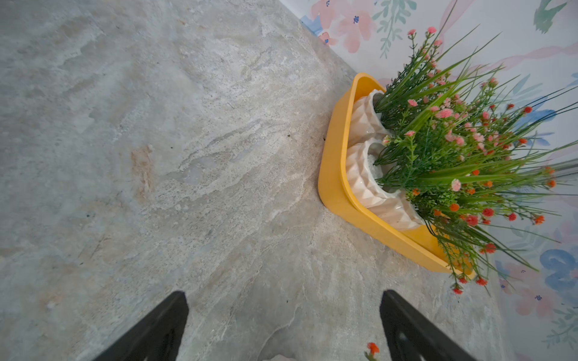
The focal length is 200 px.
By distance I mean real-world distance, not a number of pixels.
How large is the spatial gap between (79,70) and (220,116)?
0.13 metres

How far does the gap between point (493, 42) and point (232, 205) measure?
0.59 m

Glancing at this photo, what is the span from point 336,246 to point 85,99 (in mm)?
330

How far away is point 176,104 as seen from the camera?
0.768 ft

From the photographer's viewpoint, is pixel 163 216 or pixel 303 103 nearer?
pixel 163 216

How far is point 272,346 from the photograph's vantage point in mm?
219

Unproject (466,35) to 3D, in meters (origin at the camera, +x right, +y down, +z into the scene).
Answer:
(0.368, -0.280, 0.409)

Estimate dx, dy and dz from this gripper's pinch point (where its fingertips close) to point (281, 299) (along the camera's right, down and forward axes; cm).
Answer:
(-0.3, 7.7, 14.3)

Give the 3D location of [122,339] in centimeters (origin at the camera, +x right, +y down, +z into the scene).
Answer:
(-5.1, 4.6, 6.3)

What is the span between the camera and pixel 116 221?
17.9 cm

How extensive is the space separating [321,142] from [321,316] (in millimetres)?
243

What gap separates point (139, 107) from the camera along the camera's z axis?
21.3 centimetres

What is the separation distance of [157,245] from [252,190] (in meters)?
0.11

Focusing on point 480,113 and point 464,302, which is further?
point 464,302

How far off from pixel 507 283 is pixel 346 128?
0.78 metres

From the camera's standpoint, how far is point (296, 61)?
1.216ft

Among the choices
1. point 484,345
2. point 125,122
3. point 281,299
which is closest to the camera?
point 125,122

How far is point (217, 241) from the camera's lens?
0.22 m

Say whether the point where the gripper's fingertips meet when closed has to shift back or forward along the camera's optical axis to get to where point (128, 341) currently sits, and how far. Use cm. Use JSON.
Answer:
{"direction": "back", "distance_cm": 3.3}

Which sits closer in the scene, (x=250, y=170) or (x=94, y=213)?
(x=94, y=213)

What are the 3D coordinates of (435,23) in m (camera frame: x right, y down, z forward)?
(0.301, -0.300, 0.402)

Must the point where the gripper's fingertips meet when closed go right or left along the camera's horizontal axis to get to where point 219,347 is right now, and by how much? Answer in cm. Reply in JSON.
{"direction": "left", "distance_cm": 6.2}

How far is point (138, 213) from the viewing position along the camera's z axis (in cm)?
18.8

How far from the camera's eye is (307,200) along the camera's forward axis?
0.972 ft

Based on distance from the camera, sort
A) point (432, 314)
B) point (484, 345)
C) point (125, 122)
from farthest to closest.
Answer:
point (484, 345) → point (432, 314) → point (125, 122)

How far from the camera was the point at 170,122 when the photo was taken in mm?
225

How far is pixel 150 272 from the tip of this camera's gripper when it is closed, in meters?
0.15
